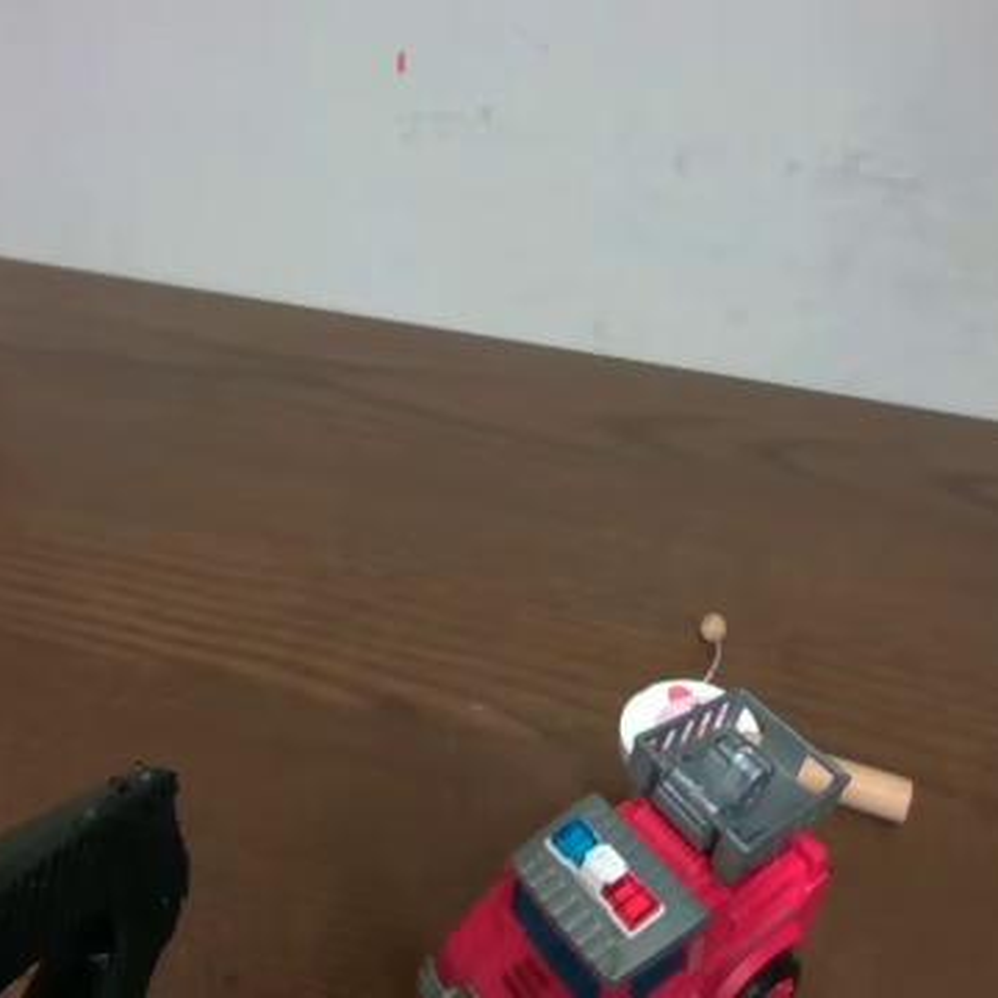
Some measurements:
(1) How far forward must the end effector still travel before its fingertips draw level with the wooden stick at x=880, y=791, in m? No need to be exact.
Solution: Estimated 0.16 metres.
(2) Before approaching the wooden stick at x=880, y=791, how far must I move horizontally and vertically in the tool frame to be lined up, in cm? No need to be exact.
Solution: It's 9 centimetres to the right and 15 centimetres down.
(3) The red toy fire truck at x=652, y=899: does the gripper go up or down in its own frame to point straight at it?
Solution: It's down.
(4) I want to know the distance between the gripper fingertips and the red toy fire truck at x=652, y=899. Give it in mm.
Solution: About 114 millimetres.
